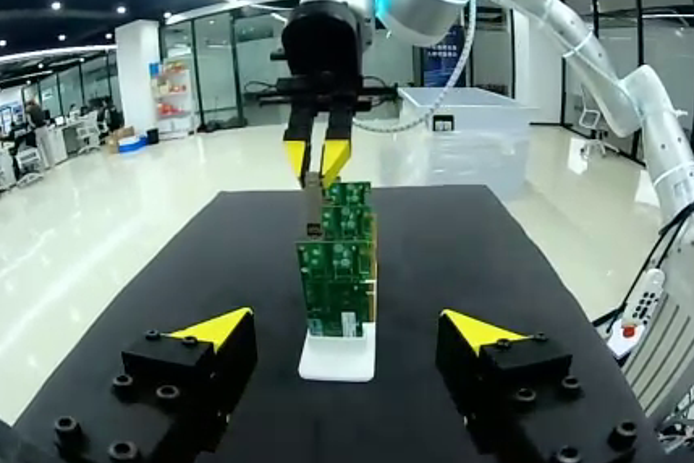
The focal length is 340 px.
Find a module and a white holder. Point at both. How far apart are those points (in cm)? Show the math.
Module: pixel (337, 263), depth ≈ 30.1 cm
White holder: pixel (332, 360), depth ≈ 33.5 cm
Offset across the image ≈ 11.9 cm
Depth offset = 33.5 - 30.1 = 3.4 cm
Distance = √(offset across the image² + depth offset²) = √(11.9² + 3.4²) = 12.4 cm
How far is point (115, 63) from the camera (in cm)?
503.7
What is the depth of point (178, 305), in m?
0.425
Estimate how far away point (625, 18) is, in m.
3.160
